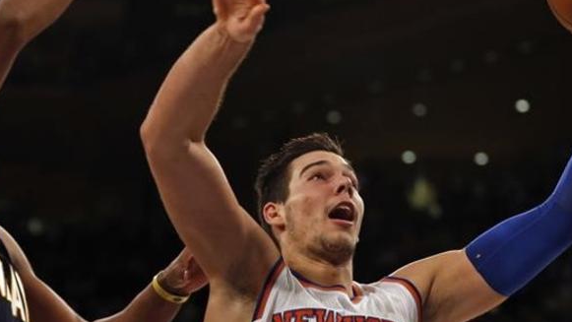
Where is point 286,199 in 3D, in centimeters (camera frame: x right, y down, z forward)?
(0, 11, 450)

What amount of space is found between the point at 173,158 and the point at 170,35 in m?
18.2

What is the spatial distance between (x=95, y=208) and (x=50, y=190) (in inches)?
41.6

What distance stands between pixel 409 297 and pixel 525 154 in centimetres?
1746

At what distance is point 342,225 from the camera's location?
4380mm

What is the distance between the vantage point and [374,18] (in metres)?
20.2

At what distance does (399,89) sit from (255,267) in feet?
61.2

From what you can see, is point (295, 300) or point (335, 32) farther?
point (335, 32)

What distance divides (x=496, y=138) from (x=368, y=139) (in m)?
2.00

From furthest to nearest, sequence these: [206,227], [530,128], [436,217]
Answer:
[530,128]
[436,217]
[206,227]

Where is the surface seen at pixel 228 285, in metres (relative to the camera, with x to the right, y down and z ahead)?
(-0.16, 0.34, 4.33)

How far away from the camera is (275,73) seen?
21490 mm

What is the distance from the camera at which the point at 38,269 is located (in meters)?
20.6

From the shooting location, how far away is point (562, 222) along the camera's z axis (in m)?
4.56

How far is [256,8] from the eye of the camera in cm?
384

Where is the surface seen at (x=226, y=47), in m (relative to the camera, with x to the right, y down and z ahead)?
(-0.14, -0.28, 3.88)

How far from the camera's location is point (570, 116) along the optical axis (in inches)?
838

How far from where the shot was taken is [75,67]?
23149 millimetres

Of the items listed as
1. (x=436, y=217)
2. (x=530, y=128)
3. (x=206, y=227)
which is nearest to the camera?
(x=206, y=227)

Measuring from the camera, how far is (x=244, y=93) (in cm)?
2219

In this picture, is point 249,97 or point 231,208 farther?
point 249,97

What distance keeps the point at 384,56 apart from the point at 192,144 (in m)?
17.3
